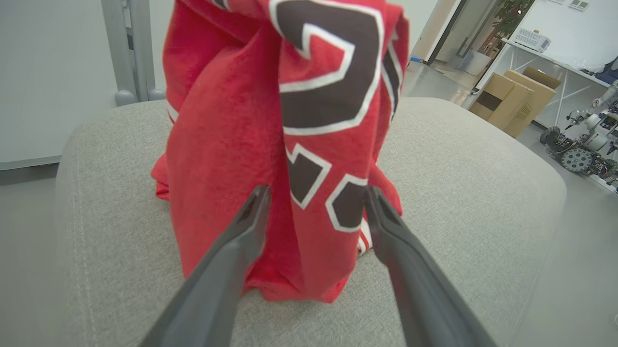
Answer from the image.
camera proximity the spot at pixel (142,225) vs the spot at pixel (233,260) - the spot at pixel (233,260)
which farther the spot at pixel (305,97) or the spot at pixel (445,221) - the spot at pixel (445,221)
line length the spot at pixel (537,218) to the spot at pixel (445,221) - 0.246 metres
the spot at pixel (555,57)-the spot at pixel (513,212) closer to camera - the spot at pixel (513,212)
